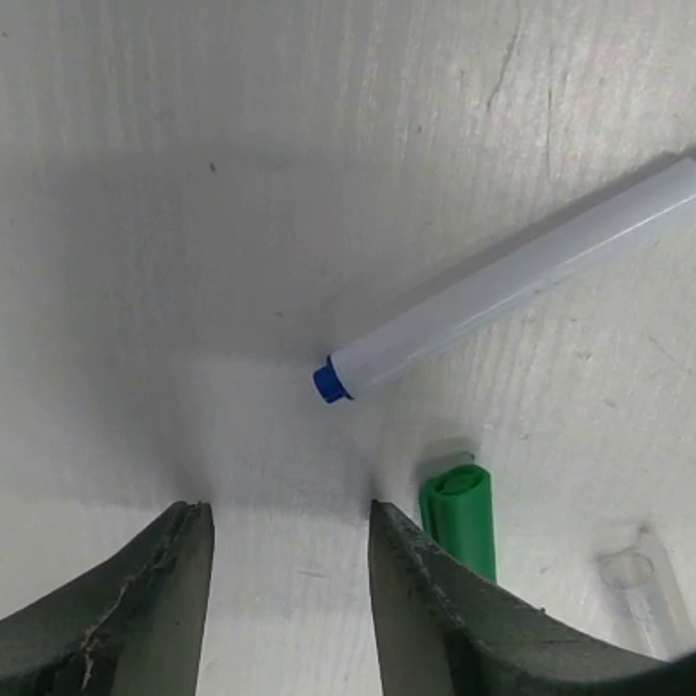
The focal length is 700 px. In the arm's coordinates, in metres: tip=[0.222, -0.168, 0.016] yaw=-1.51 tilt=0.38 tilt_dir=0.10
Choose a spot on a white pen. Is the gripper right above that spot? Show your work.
White pen: pixel (670, 199)
Where the gripper would land: (287, 509)
Gap right in the picture ≈ 0.061 m
Gap up in the picture ≈ 0.067 m
Picture right, in the arm's axes = (cos(yaw), sin(yaw)) = (cos(-1.51), sin(-1.51)) = (0.061, -0.998)
Picture up, in the arm's axes = (-sin(yaw), cos(yaw)) = (0.998, 0.061)
Move = gap right × picture right + gap up × picture up = 0.061 × (0.061, -0.998) + 0.067 × (0.998, 0.061) = (0.071, -0.057) m
Goal = tip + move = (0.222, -0.168) + (0.071, -0.057) = (0.293, -0.225) m
Length of the move = √(0.071² + (-0.057)²) = 0.091 m
Lined up (within 0.02 m)? 0.091 ≥ 0.02, so no
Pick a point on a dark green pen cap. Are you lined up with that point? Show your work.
Dark green pen cap: pixel (457, 519)
Where the gripper would land: (287, 509)
Gap right in the picture ≈ 0.035 m
Gap up in the picture ≈ 0.004 m
Picture right, in the arm's axes = (cos(yaw), sin(yaw)) = (cos(-1.51), sin(-1.51)) = (0.061, -0.998)
Picture up, in the arm's axes = (-sin(yaw), cos(yaw)) = (0.998, 0.061)
Move = gap right × picture right + gap up × picture up = 0.035 × (0.061, -0.998) + 0.004 × (0.998, 0.061) = (0.006, -0.035) m
Goal = tip + move = (0.222, -0.168) + (0.006, -0.035) = (0.228, -0.203) m
Length of the move = √(0.006² + (-0.035)²) = 0.036 m
Lined up (within 0.02 m)? 0.036 ≥ 0.02, so no
